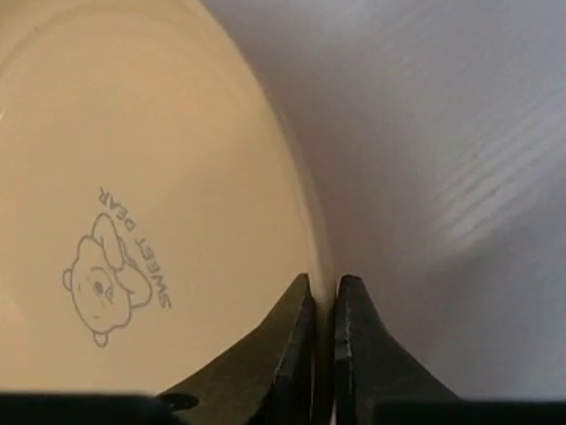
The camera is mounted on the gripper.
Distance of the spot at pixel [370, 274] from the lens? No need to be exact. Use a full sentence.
The camera sees the spot at pixel [370, 274] at a depth of 0.19 m.

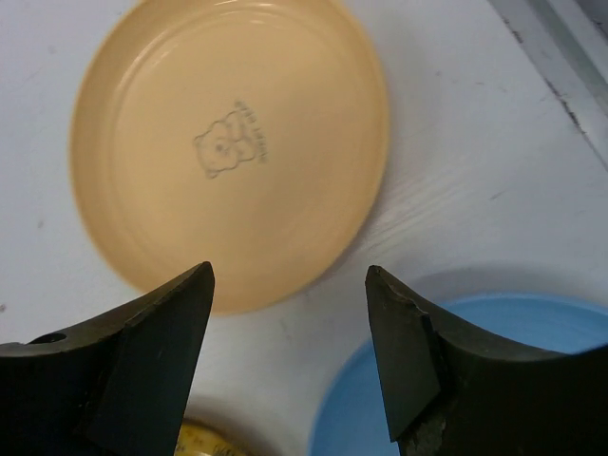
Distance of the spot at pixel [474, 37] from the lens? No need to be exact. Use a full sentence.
The camera sees the spot at pixel [474, 37] at a depth of 0.20 m.

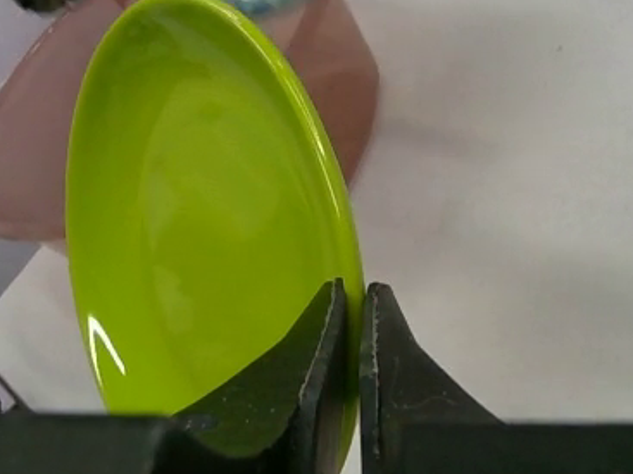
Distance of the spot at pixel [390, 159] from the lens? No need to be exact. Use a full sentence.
The camera sees the spot at pixel [390, 159] at a depth of 0.63 m.

